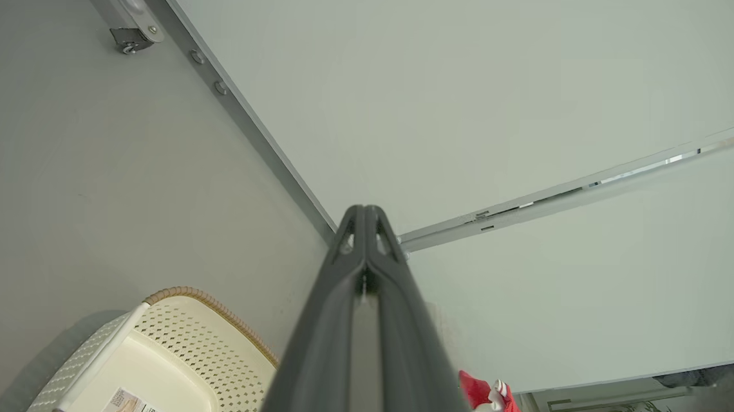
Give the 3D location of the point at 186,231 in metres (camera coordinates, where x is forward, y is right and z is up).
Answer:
(0.584, -0.342, -0.048)

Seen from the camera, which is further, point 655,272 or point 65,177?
point 655,272

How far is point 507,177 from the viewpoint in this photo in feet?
2.60

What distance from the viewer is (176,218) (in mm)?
575

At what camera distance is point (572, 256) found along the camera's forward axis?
0.92 meters

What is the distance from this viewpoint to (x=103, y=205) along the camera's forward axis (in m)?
0.47

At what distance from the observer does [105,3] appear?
526 millimetres

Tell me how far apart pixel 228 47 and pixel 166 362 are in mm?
630

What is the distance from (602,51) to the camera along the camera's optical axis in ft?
1.98

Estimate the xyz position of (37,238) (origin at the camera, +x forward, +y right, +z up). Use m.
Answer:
(0.382, -0.435, -0.044)

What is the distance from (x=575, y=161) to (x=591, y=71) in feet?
0.68

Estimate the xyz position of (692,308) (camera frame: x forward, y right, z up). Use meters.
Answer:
(0.990, 1.041, -0.331)

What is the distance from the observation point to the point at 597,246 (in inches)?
34.98

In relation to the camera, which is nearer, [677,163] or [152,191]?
[152,191]

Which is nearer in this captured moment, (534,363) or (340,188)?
(340,188)

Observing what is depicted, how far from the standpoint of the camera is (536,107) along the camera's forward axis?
0.68 metres

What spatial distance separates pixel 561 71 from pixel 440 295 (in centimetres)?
74.6

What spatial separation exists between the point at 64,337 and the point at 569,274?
116.0cm

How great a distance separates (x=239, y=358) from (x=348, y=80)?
1.907 feet

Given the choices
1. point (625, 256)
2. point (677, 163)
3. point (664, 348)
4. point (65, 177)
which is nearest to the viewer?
point (65, 177)

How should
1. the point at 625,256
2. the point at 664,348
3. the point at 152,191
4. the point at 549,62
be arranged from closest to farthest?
1. the point at 152,191
2. the point at 549,62
3. the point at 625,256
4. the point at 664,348

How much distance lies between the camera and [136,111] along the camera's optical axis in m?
0.56

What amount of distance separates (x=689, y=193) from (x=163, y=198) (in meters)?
1.19
